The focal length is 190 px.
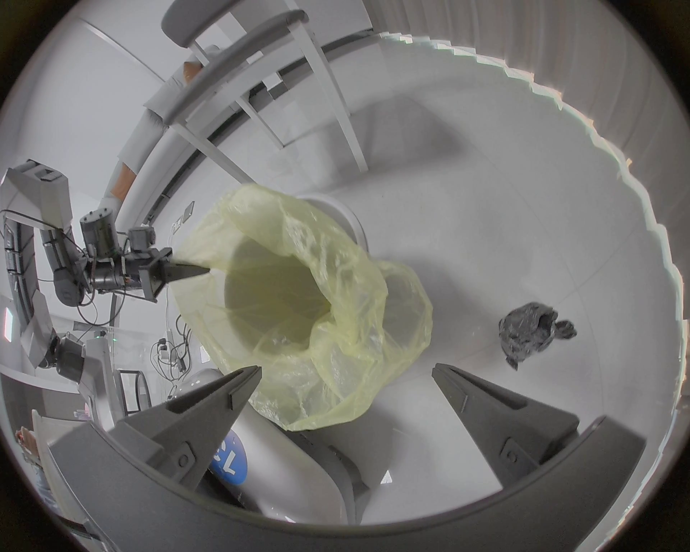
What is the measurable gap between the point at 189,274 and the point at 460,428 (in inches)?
22.87

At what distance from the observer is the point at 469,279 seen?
349mm

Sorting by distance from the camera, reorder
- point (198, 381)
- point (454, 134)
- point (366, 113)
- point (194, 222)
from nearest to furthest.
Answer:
point (198, 381) < point (454, 134) < point (366, 113) < point (194, 222)

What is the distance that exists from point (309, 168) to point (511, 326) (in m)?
0.725

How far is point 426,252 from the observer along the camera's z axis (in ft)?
1.305

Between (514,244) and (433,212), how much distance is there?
0.204 metres

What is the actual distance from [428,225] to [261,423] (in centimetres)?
49.8

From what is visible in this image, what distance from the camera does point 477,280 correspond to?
34.2 cm

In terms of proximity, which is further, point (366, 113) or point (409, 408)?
point (366, 113)

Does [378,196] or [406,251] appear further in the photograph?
[378,196]

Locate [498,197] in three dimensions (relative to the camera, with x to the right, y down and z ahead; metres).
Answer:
(0.381, -0.196, 0.357)

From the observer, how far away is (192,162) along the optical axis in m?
1.352

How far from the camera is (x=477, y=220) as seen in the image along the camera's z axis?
1.204 feet

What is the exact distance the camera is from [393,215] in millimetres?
449

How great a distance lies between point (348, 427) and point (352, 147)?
698mm

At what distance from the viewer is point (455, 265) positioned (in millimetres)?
367

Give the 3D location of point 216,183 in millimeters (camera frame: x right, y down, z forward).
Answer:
(-777, -560, 919)

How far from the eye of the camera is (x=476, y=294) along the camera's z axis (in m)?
0.338

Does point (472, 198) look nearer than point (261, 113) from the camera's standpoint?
Yes

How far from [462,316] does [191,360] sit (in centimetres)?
99.4

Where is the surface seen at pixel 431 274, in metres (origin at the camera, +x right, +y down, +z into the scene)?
(0.190, -0.003, 0.383)

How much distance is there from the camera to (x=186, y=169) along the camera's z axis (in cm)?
136.7

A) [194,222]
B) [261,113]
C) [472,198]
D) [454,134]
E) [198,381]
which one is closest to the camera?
[198,381]
